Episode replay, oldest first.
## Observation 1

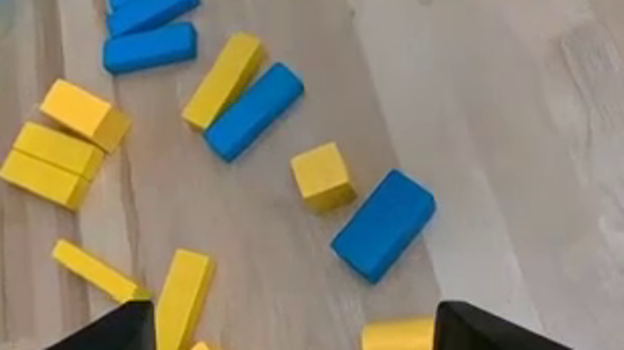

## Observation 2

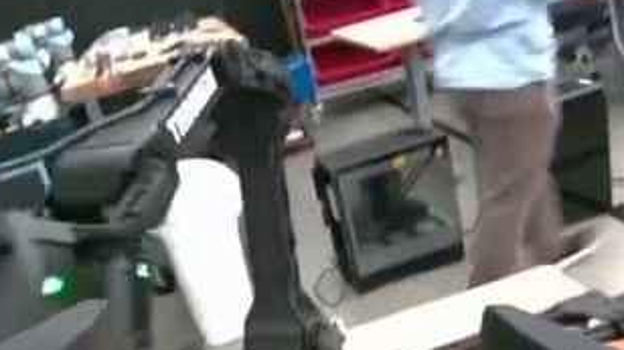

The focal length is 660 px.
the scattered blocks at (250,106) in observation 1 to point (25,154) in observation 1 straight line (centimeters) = 18.7
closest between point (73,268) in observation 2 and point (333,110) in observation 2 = point (73,268) in observation 2
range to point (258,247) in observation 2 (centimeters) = 65.6
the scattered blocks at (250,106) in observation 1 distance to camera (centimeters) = 45.4
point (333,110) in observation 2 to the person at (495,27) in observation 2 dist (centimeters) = 300.7
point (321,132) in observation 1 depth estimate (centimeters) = 44.8
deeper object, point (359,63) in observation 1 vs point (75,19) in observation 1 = point (75,19) in observation 1
